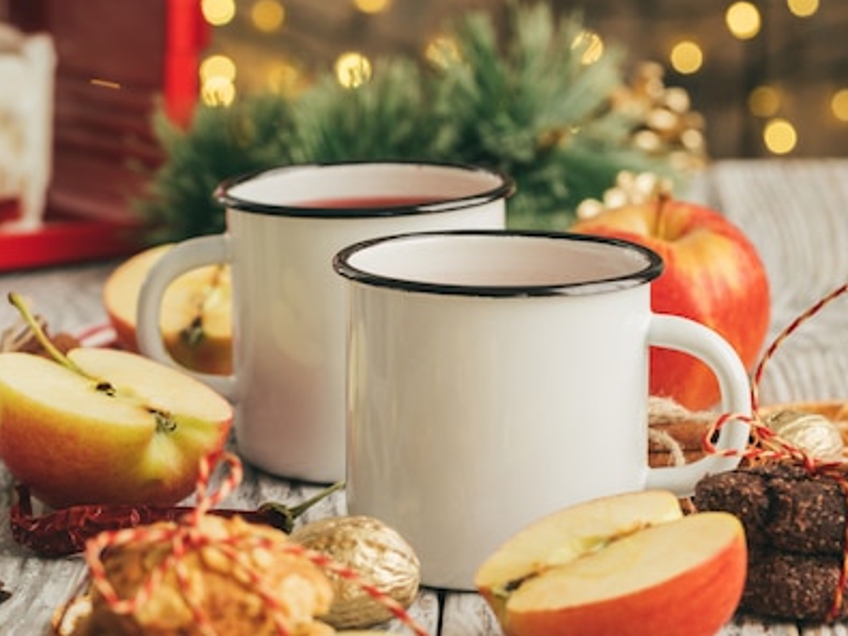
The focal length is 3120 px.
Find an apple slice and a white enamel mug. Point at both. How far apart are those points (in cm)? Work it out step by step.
Apple slice: at (101, 426), depth ≈ 89.1 cm
White enamel mug: at (507, 385), depth ≈ 84.3 cm
Gap in the image plane ≈ 11.8 cm
Depth gap = 89.1 - 84.3 = 4.8 cm
Total distance = sqrt(gap in the image plane^2 + depth gap^2) = sqrt(11.8^2 + 4.8^2) = 12.7 cm
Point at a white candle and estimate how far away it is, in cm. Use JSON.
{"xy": [3, 117], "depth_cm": 124.9}
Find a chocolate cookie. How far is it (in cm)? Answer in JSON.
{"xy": [806, 508], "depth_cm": 83.3}
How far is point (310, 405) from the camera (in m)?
0.943
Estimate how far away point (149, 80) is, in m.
1.315
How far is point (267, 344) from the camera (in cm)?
94.5
